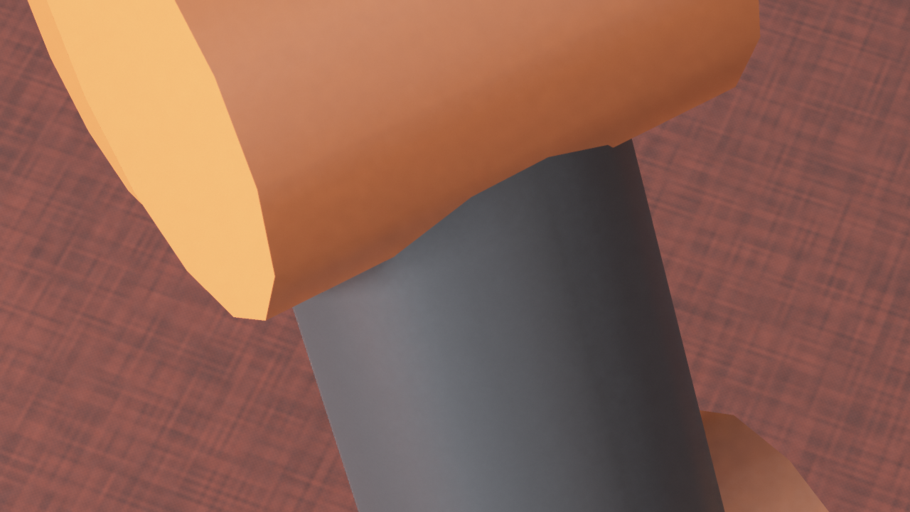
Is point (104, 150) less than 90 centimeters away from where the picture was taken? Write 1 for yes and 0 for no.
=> 1
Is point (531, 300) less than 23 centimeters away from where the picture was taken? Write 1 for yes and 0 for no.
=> 0
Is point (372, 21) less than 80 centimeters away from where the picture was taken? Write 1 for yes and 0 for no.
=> 1
